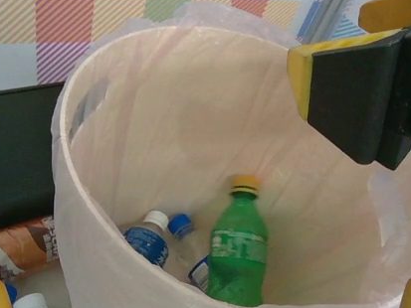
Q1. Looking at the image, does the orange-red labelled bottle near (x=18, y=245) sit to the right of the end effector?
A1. no

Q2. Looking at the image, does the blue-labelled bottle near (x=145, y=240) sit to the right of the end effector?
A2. no

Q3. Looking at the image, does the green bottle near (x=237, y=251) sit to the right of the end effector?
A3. yes

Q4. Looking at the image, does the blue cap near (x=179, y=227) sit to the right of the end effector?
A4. no

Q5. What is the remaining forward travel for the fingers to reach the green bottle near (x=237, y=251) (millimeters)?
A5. ~247 millimeters

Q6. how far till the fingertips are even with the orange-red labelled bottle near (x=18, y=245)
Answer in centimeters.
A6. ~26 centimeters

